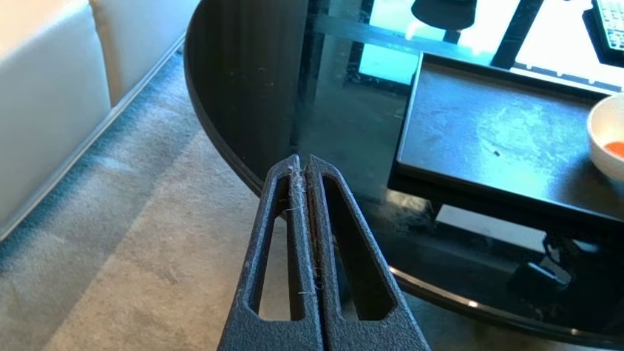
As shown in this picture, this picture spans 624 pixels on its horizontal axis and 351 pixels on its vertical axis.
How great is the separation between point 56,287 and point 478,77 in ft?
2.637

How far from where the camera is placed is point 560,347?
2.957 feet

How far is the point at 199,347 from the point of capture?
808 mm

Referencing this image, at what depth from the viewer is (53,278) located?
0.863 meters

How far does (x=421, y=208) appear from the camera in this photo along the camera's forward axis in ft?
1.693

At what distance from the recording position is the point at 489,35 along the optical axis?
2.633 feet

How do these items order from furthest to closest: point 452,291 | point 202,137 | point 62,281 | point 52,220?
point 202,137 → point 52,220 → point 62,281 → point 452,291

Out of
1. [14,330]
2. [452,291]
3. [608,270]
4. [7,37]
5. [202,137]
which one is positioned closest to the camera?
[452,291]

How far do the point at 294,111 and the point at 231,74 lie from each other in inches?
4.33

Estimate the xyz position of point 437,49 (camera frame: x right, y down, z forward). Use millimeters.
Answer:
(186, -188, 754)

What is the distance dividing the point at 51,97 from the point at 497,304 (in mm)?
761

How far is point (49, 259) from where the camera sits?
0.894 metres

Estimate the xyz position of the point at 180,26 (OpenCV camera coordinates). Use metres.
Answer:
(-0.348, -0.389, 1.247)

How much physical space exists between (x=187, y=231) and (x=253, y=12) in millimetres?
468

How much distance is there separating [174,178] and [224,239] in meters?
0.217

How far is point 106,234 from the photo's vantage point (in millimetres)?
954

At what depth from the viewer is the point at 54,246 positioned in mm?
915

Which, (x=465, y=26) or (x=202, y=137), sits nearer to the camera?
(x=465, y=26)

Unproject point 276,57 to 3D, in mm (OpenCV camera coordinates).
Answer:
(-51, -166, 684)

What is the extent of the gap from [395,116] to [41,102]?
585 millimetres

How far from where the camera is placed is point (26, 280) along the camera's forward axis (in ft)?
2.794

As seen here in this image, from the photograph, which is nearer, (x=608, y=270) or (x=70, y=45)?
(x=608, y=270)
